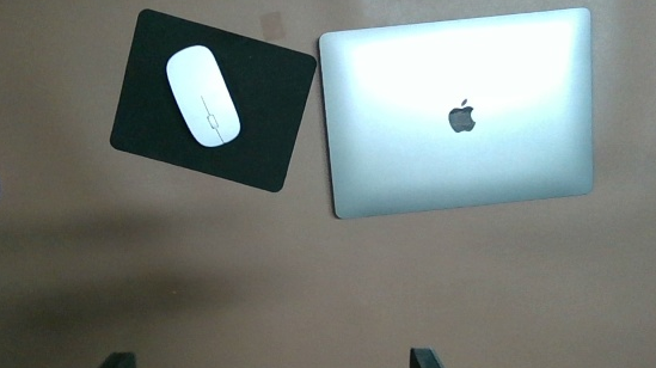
Tell me how wide the laptop is.
Answer: 0.210 metres or so.
the depth at the laptop?
Answer: Maybe 0.523 metres.
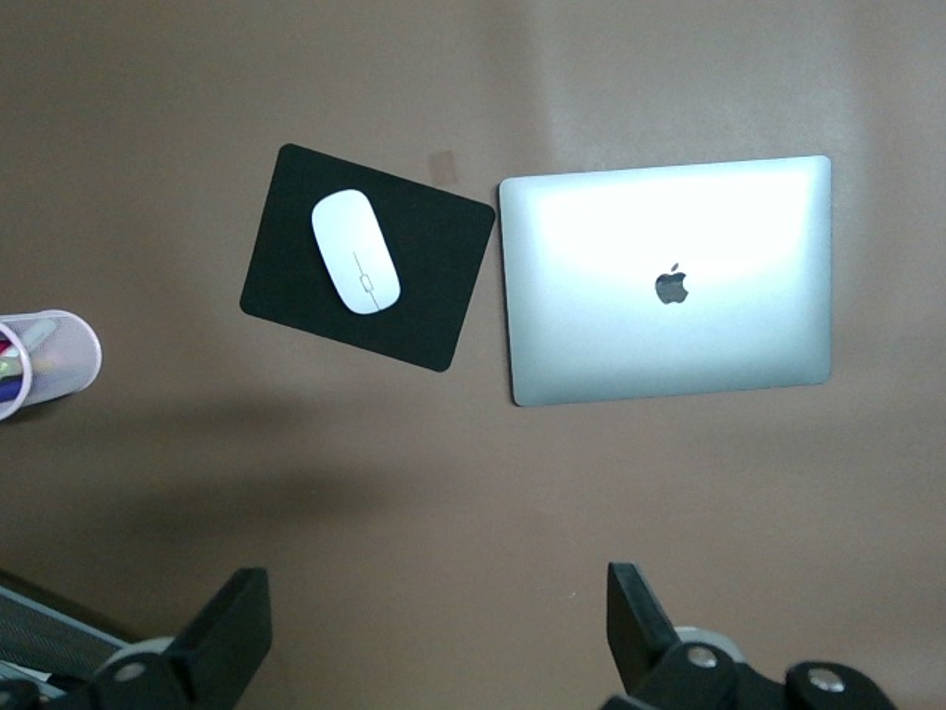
the depth at the laptop?
Answer: Maybe 0.529 metres.
